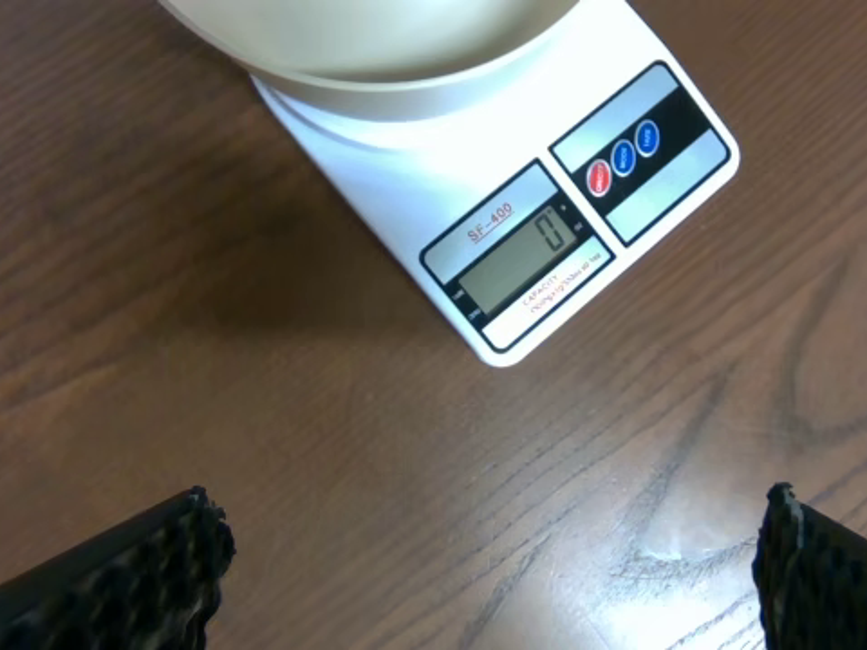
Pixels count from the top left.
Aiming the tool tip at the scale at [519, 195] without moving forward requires 0.9 cm to the right and 1.1 cm up.
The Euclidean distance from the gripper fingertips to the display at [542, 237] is 17.4 cm.
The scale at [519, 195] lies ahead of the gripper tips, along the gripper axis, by 17.9 cm.
